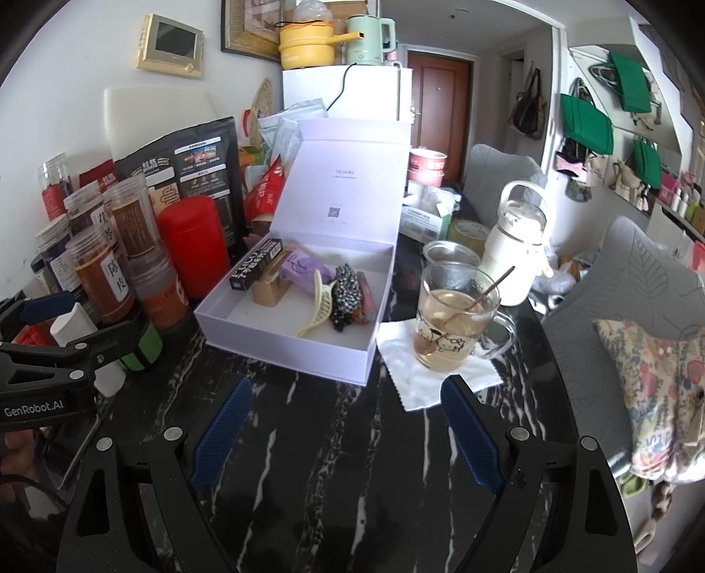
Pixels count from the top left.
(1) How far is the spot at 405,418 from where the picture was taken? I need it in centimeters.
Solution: Along the camera's viewing axis, the spot at 405,418 is 26.3cm out.
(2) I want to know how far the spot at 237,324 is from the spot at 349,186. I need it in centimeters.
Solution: The direct distance between the spot at 237,324 and the spot at 349,186 works out to 31.0cm.
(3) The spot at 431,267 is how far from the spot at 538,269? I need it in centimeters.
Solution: The spot at 431,267 lies at a distance from the spot at 538,269 of about 21.4cm.
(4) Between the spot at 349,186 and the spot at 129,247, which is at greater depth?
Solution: Between the spot at 349,186 and the spot at 129,247, the one lying at greater depth is the spot at 349,186.
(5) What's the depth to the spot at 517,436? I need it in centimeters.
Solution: Along the camera's viewing axis, the spot at 517,436 is 6.6cm out.
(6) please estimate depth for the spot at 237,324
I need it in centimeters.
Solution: Seen from the camera, the spot at 237,324 lies at a depth of 29.0cm.
